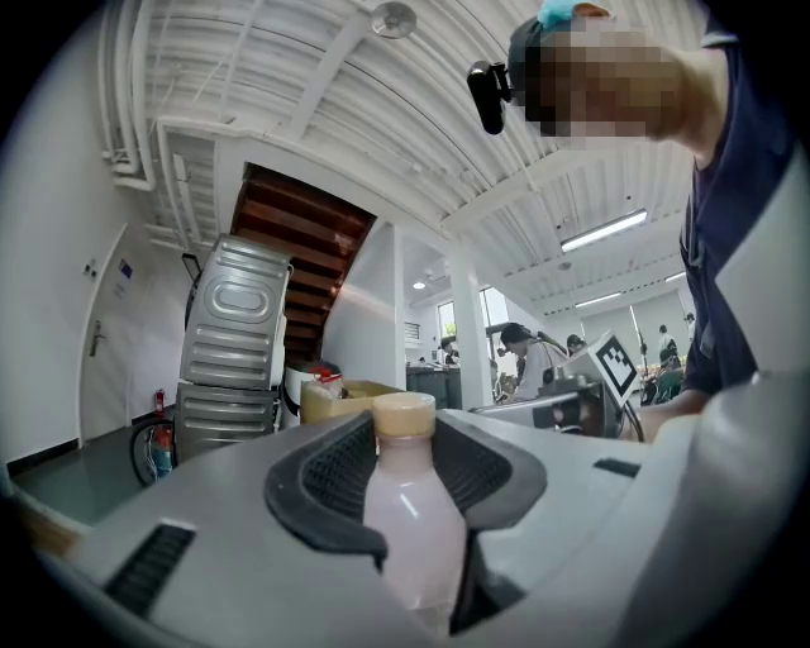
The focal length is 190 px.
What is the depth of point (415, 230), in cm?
181.6
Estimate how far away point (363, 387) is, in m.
1.408
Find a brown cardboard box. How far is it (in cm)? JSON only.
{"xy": [317, 408], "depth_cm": 88.2}
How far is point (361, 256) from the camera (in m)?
1.985
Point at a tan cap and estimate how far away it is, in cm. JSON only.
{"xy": [400, 415], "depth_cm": 9.4}
